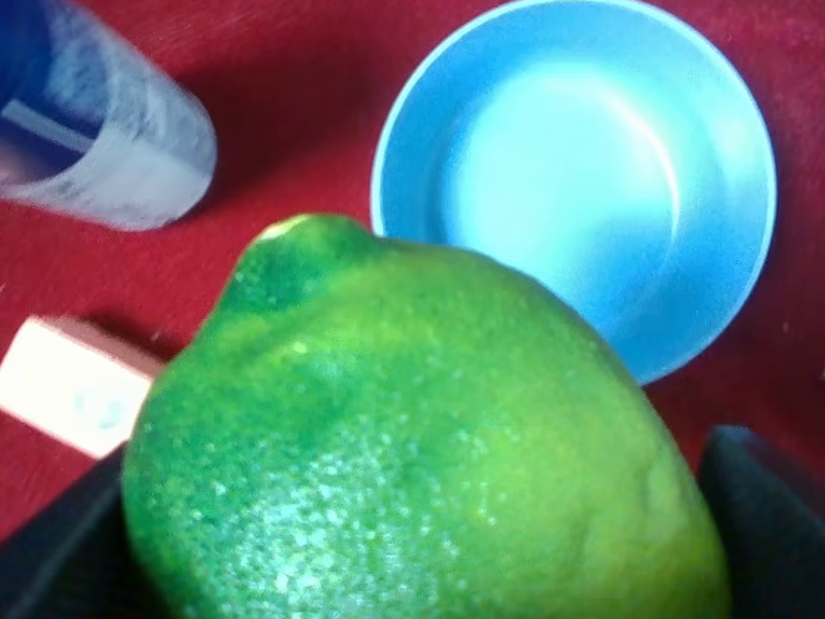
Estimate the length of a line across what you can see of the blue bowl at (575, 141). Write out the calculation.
Real span: about 11.0 cm
Opposite edges: (421, 65), (764, 261)
Span in the image = sqrt((764 - 421)^2 + (261 - 65)^2) = 395 px
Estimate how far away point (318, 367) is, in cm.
8.3
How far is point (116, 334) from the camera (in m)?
0.308
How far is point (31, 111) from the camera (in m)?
0.182
